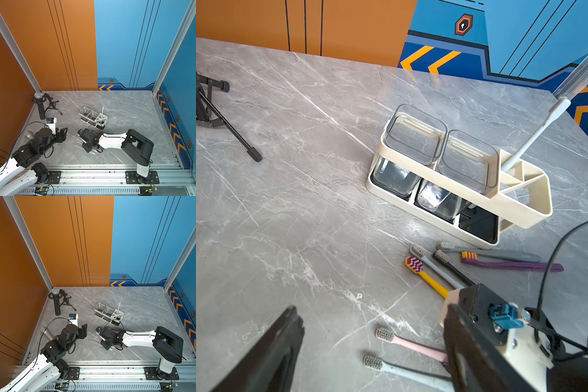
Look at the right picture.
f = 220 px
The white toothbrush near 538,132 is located 29.9 cm from the end effector's fingertips.
